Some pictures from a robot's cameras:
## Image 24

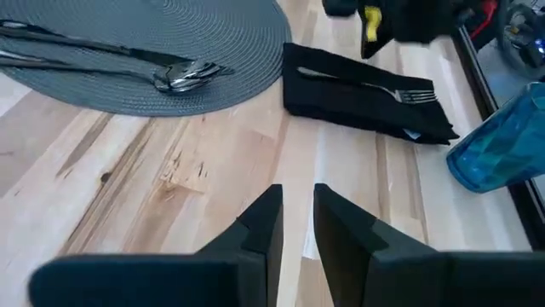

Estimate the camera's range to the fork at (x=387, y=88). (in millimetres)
~385 mm
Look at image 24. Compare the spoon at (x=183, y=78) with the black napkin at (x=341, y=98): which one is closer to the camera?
the spoon
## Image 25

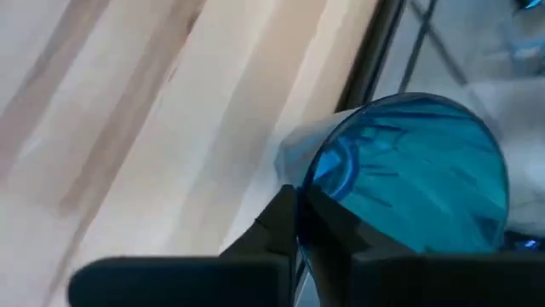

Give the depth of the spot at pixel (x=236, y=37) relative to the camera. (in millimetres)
~198 mm
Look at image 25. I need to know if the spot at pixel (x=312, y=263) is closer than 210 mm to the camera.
yes
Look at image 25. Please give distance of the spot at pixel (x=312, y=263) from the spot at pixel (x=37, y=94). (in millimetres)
~155 mm
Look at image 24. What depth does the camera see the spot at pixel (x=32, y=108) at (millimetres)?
~229 mm
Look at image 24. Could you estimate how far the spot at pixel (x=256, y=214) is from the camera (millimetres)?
~78 mm
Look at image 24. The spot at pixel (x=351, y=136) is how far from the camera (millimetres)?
~325 mm
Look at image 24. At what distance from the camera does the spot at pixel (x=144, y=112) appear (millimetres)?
~258 mm
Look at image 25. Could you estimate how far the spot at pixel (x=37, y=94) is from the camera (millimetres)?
~139 mm
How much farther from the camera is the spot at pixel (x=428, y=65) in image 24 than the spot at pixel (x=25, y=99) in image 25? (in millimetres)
349 mm
